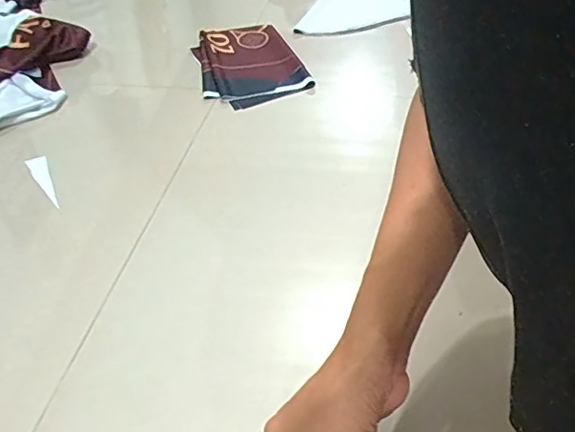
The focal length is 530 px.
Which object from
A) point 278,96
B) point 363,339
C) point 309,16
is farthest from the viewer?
point 309,16

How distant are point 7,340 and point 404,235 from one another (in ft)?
2.64

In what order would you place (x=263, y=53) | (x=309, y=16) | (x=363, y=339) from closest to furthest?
(x=363, y=339), (x=263, y=53), (x=309, y=16)

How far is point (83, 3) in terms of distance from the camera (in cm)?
113.7

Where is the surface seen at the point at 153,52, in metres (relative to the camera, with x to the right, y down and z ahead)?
(-0.346, -0.422, 1.396)

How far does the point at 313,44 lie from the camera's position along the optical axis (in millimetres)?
945

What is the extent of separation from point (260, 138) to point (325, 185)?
5.95 inches

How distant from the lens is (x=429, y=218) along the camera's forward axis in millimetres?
380

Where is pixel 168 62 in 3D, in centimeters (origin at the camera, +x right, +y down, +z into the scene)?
(-31.6, -41.0, 143.8)

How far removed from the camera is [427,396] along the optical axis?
463 millimetres

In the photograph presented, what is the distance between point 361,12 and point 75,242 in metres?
0.73

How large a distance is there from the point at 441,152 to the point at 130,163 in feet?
2.14

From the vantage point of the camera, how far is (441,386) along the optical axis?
468mm

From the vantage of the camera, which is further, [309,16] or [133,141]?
[309,16]

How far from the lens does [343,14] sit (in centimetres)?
108.5

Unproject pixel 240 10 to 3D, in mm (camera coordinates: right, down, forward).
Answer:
(-122, -538, 1392)

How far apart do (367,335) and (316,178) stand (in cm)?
55.2

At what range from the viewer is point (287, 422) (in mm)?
372

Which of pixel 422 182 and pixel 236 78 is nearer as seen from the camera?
pixel 422 182

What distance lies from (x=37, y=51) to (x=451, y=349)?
0.77 m

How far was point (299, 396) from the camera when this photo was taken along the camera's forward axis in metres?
0.38

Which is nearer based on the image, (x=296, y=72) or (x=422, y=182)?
(x=422, y=182)

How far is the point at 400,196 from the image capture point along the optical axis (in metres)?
0.40
